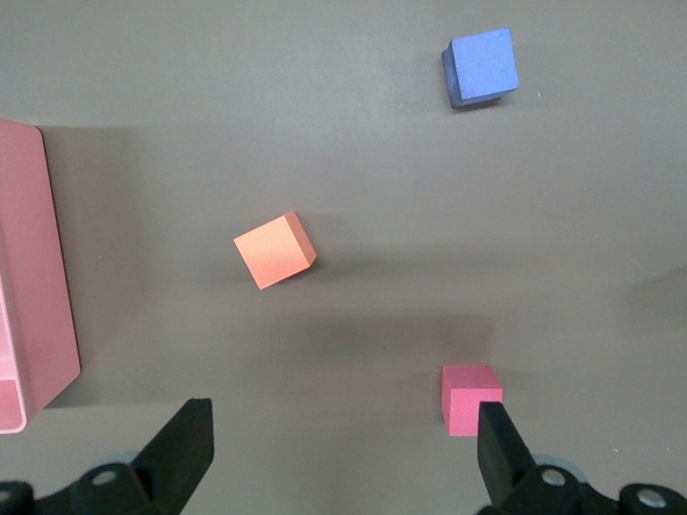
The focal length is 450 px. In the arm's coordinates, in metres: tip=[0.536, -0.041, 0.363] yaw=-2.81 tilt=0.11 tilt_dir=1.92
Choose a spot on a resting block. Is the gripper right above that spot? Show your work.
Resting block: pixel (469, 386)
Spot straight below the gripper: (365, 233)
Gap right in the picture: about 0.113 m
Gap up in the picture: about -0.168 m
Picture right, in the arm's axes = (cos(yaw), sin(yaw)) = (cos(-2.81), sin(-2.81)) = (-0.946, -0.326)
Picture up, in the arm's axes = (-sin(yaw), cos(yaw)) = (0.326, -0.946)
Move = gap right * picture right + gap up * picture up = 0.113 * (-0.946, -0.326) + (-0.168) * (0.326, -0.946) = (-0.162, 0.122) m
New position = tip + move = (0.536, -0.041) + (-0.162, 0.122) = (0.374, 0.081) m
Length of the move = sqrt((-0.162)^2 + 0.122^2) = 0.203 m
Lined up (within 0.02 m)? 0.203 >= 0.02, so no
